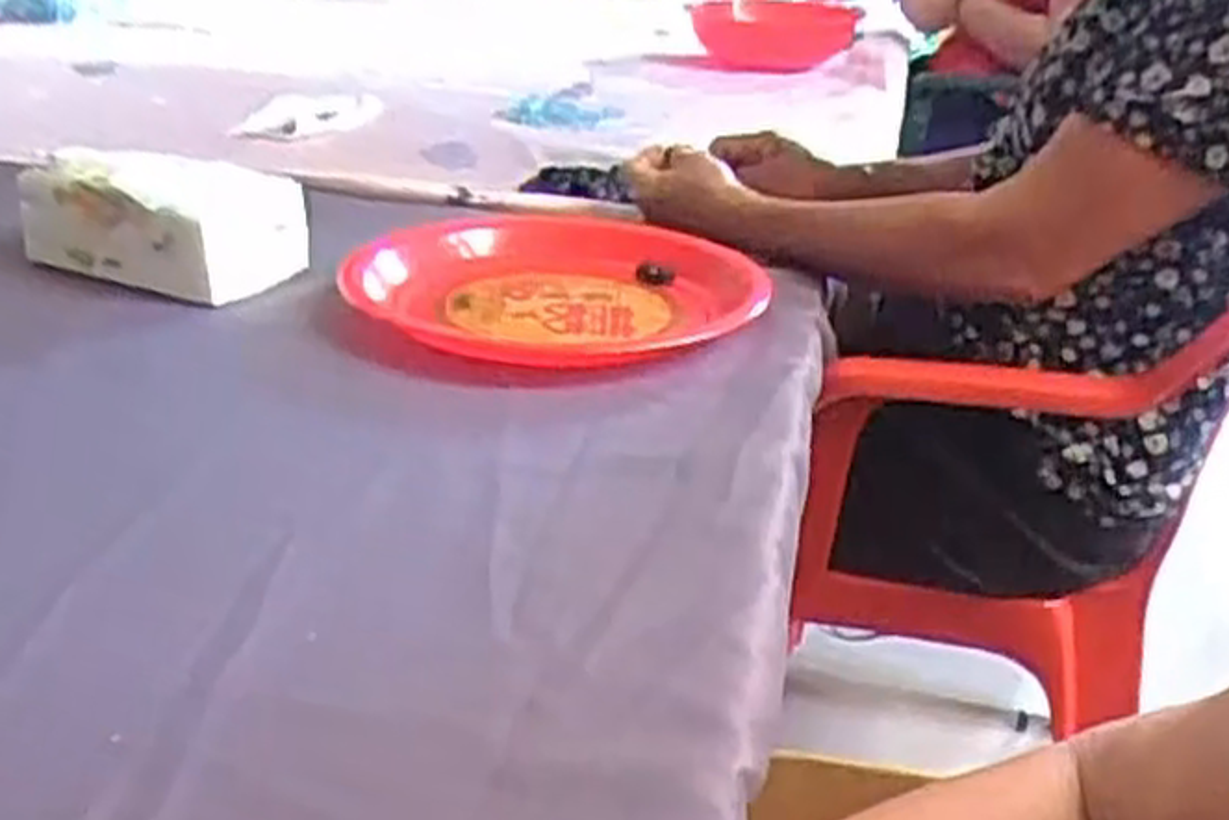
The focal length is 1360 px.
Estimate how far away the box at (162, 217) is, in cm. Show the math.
Opposite edges: (18, 204), (310, 247)
Actual span ≈ 18.3 cm
Apparent span = √((310 − 18)² + (247 − 204)²) = 295 px
Depth = focal length × actual span ÷ apparent span = 1360 × 18.3 ÷ 295 = 84.4 cm
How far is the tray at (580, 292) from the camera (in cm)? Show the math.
Opposite edges: (339, 292), (774, 292)
Actual span ≈ 26.6 cm
Apparent span = 774 − 339 = 435 px
Depth = focal length × actual span ÷ apparent span = 1360 × 26.6 ÷ 435 = 83.2 cm
